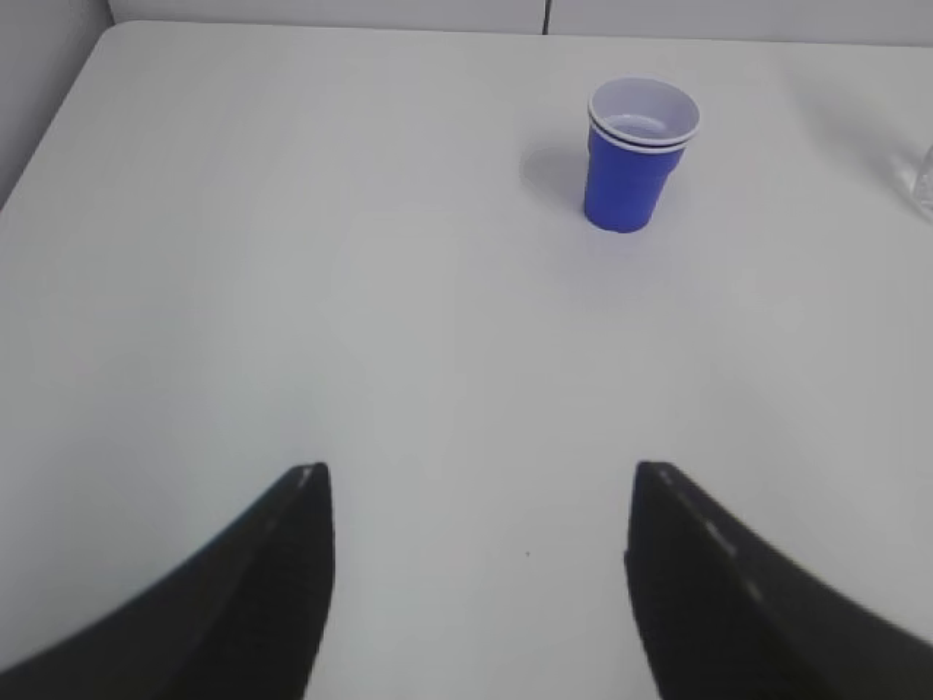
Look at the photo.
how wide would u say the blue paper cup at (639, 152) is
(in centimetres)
5.8 cm.
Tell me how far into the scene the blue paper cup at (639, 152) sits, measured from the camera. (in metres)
0.448 m.
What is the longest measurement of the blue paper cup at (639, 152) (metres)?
0.101 m.
